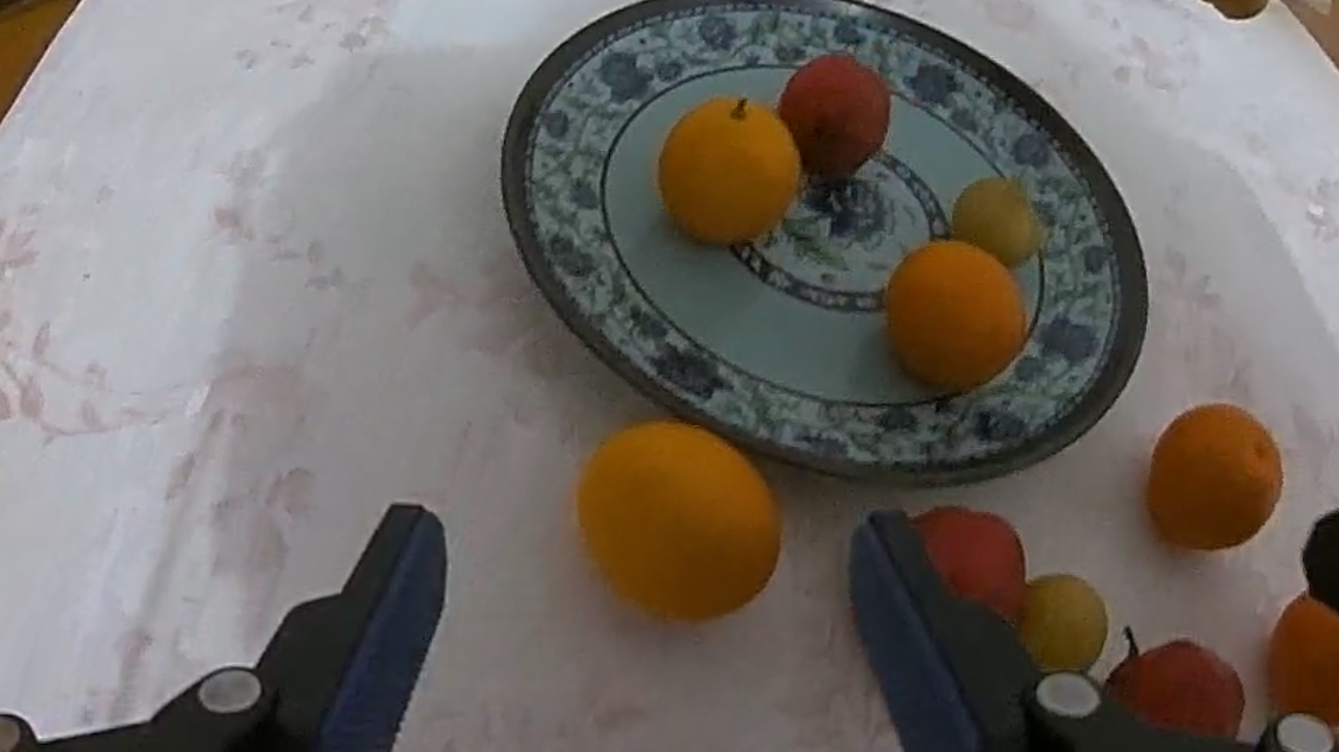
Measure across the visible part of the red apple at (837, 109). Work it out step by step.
Physical size ~ 3.0 cm
Edge pixels: (813, 60), (863, 162)
Apparent size = sqrt((863 - 813)**2 + (162 - 60)**2) = 114 px
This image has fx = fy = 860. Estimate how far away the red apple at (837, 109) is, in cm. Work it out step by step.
Distance from the camera = focal length * physical size / apparent size = 860 * 3.0 / 114 = 22.6 cm
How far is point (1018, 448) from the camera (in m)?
0.17
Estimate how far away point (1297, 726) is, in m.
0.06
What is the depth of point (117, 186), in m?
0.21
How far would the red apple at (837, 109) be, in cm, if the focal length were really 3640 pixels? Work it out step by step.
Distance from the camera = focal length * physical size / apparent size = 3640 * 3.0 / 114 = 95.8 cm
